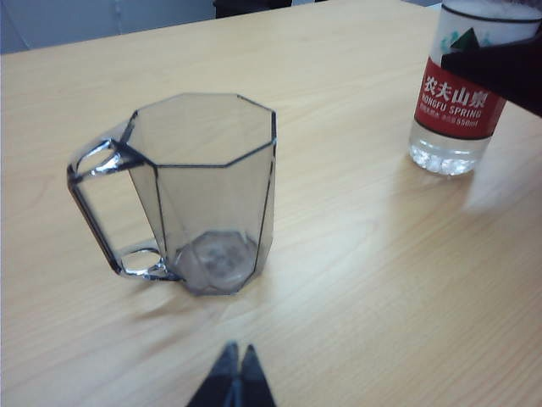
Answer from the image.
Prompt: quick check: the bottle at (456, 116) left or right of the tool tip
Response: My answer: right.

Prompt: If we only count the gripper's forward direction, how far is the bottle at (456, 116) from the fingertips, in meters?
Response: Estimated 0.239 meters.

